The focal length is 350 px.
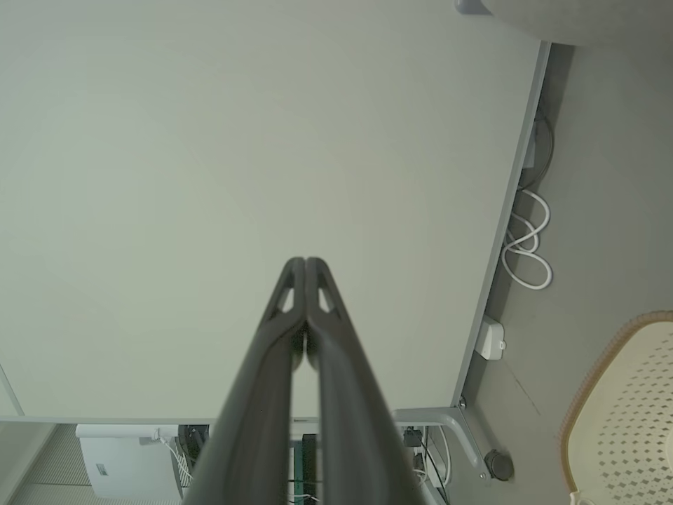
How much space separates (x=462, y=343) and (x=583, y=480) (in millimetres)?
421

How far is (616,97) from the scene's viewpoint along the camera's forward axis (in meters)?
0.540

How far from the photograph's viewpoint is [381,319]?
31.37 inches

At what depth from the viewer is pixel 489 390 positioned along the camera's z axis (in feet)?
2.986

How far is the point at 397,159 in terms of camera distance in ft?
2.095

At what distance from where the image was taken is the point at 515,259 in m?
0.796

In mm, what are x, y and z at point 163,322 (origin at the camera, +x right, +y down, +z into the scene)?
(-385, 156, 735)

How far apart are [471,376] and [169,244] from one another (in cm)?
87.6

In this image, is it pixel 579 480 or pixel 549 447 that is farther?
pixel 549 447

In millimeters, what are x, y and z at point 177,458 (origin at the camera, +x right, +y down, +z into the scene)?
(-473, 615, 979)

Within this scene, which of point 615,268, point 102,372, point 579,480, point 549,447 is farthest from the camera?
point 102,372

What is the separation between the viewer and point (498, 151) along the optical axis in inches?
25.79

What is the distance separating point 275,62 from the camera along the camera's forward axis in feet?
1.787

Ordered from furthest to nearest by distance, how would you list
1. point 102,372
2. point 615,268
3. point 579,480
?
point 102,372 > point 615,268 > point 579,480

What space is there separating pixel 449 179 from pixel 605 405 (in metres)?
0.417

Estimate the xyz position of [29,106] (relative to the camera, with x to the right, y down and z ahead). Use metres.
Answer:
(-0.515, -0.246, 0.521)

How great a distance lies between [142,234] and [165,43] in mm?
341

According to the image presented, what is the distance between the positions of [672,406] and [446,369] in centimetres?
49.6

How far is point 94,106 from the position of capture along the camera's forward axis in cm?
53.5

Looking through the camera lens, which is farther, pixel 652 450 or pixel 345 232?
pixel 345 232

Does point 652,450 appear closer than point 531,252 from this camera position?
Yes

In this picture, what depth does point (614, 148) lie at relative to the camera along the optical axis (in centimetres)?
54.8

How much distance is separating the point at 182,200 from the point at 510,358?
0.795 metres
